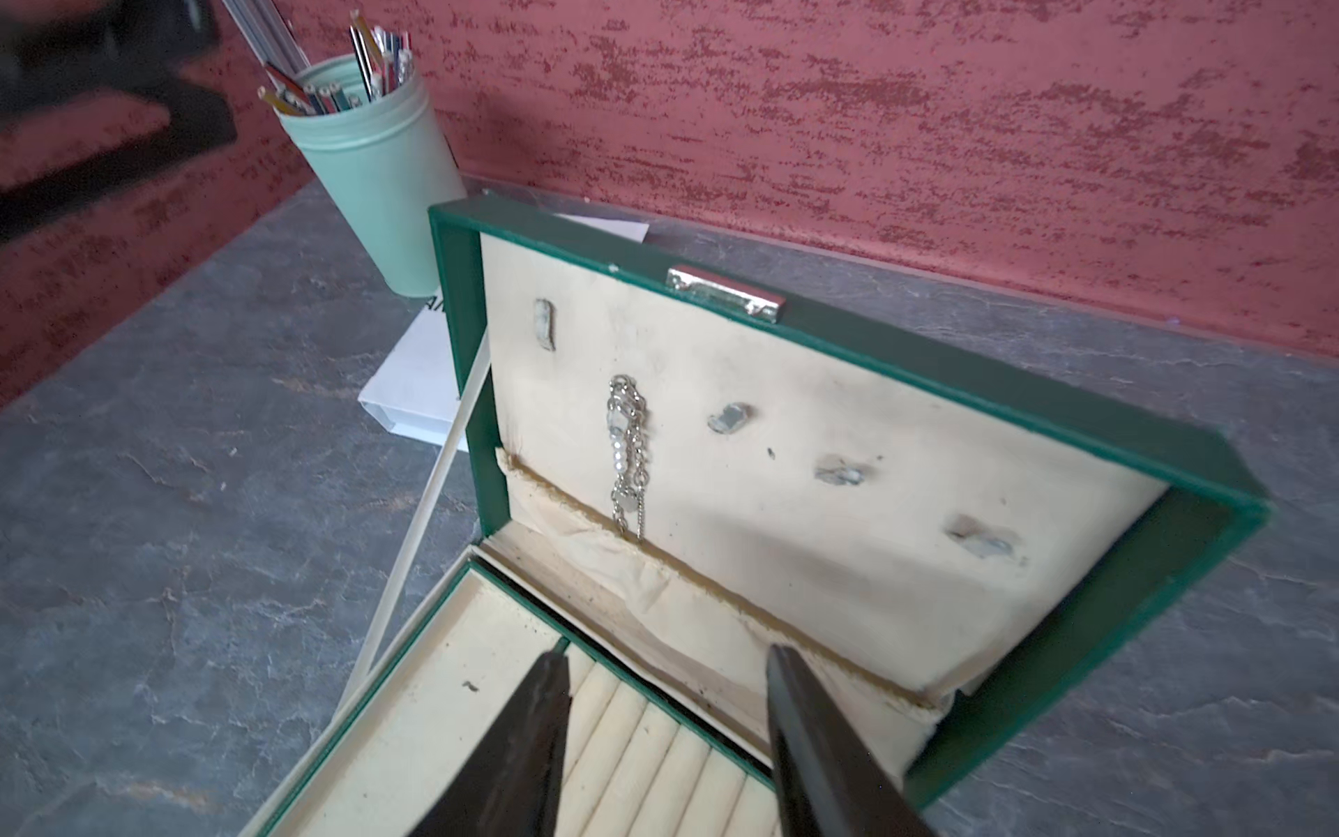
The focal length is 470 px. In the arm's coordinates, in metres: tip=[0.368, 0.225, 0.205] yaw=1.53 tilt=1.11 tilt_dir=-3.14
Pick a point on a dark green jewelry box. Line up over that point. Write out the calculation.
Dark green jewelry box: pixel (1211, 507)
Going straight down, the gripper lands at: (686, 734)
Error right in the image ~ 0.114 m
Error up in the image ~ 0.028 m
Image right, in the arm's axes = (cos(yaw), sin(yaw)) = (cos(1.53), sin(1.53)) = (0.041, 0.999)
Image up, in the arm's axes = (-sin(yaw), cos(yaw)) = (-0.999, 0.041)
Move = error right * image right + error up * image up = 0.114 * (0.041, 0.999) + 0.028 * (-0.999, 0.041) = (-0.023, 0.115) m
Goal = tip + move = (0.368, 0.225) + (-0.023, 0.115) = (0.345, 0.340) m
Distance to move = sqrt((-0.023)**2 + 0.115**2) = 0.117 m
Lined up already (within 0.02 m)? 0.117 >= 0.02, so no
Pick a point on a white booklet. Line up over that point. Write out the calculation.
White booklet: pixel (411, 399)
Going straight down, the gripper lands at: (686, 734)
Error right in the image ~ -0.190 m
Error up in the image ~ 0.184 m
Image right, in the arm's axes = (cos(yaw), sin(yaw)) = (cos(1.53), sin(1.53)) = (0.041, 0.999)
Image up, in the arm's axes = (-sin(yaw), cos(yaw)) = (-0.999, 0.041)
Move = error right * image right + error up * image up = -0.190 * (0.041, 0.999) + 0.184 * (-0.999, 0.041) = (-0.192, -0.182) m
Goal = tip + move = (0.368, 0.225) + (-0.192, -0.182) = (0.176, 0.043) m
Distance to move = sqrt((-0.192)**2 + (-0.182)**2) = 0.265 m
Lined up already (within 0.02 m)? 0.265 >= 0.02, so no
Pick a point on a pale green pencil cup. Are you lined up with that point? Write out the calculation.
Pale green pencil cup: pixel (374, 149)
Going straight down, the gripper lands at: (686, 734)
Error right in the image ~ -0.223 m
Error up in the image ~ 0.334 m
Image right, in the arm's axes = (cos(yaw), sin(yaw)) = (cos(1.53), sin(1.53)) = (0.041, 0.999)
Image up, in the arm's axes = (-sin(yaw), cos(yaw)) = (-0.999, 0.041)
Move = error right * image right + error up * image up = -0.223 * (0.041, 0.999) + 0.334 * (-0.999, 0.041) = (-0.343, -0.209) m
Goal = tip + move = (0.368, 0.225) + (-0.343, -0.209) = (0.025, 0.016) m
Distance to move = sqrt((-0.343)**2 + (-0.209)**2) = 0.402 m
Lined up (within 0.02 m)? 0.402 >= 0.02, so no
